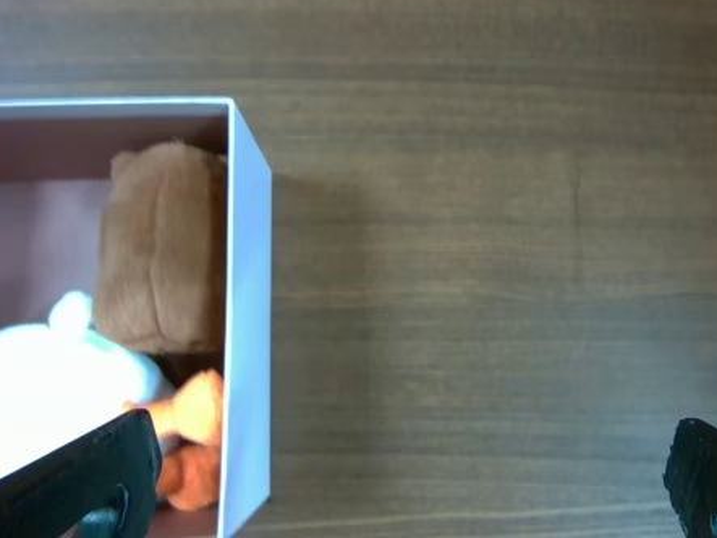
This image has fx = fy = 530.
How far do the fingertips need to slide left or right to match up with the brown toy at pixel x=159, y=300? Round it. Reply in plain English.
About 12 centimetres left, I think.
How far forward, along the gripper's axis, is the white duck at pixel x=41, y=381 from the tips of the jaws? Round it. Reply in plain English.
I'd say 12 centimetres.
How much do the fingers need to go left or right to get in line with the white duck at pixel x=41, y=381? Round it. Reply in plain English.
Maybe 17 centimetres left.
What's the approach-axis offset to the brown toy at pixel x=159, y=300 from the fingertips? Round it. Reply in plain English.
Around 13 centimetres to go.
